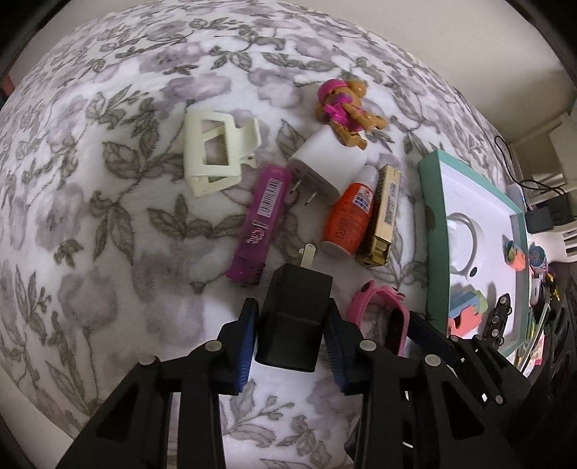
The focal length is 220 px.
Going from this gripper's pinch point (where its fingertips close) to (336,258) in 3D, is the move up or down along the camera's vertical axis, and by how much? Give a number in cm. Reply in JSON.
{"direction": "up", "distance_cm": 2.8}

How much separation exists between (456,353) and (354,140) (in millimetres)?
163

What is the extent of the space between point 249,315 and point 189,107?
16.9 cm

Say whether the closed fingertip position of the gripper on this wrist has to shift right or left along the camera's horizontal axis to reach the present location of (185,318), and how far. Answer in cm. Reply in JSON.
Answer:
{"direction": "left", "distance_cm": 6.4}

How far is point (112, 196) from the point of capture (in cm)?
12.1

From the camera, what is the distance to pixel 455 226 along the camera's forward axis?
0.573 ft

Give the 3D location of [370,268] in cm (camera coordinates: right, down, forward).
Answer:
(6.2, 1.6, 15.8)

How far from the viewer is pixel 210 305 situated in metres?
0.129

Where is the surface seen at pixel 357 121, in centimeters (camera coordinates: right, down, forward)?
(4.7, -8.5, 12.6)

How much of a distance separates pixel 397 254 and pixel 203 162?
159 millimetres

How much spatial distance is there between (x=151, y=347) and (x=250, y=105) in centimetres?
19.9

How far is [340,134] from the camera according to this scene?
13.3 cm

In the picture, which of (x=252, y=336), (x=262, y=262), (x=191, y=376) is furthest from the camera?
(x=262, y=262)

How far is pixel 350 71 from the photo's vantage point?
0.192m

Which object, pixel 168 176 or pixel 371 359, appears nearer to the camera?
pixel 371 359

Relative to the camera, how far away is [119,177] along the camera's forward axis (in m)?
0.124

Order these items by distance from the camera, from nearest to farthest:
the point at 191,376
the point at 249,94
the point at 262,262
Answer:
the point at 191,376 < the point at 262,262 < the point at 249,94

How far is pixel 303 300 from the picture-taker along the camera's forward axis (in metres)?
0.105

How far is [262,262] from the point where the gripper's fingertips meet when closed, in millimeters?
30

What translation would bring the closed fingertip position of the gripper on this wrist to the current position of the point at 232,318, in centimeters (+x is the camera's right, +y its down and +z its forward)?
(-3.4, 0.9, 0.1)

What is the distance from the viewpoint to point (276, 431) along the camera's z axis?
122 mm

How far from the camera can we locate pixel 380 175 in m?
0.158

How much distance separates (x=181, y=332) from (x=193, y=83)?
0.207 meters

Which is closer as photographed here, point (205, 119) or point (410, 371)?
point (410, 371)

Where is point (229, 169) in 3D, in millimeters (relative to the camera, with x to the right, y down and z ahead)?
(-34, -46, 121)

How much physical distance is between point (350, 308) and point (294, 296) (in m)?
0.062

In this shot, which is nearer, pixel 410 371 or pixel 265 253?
pixel 410 371
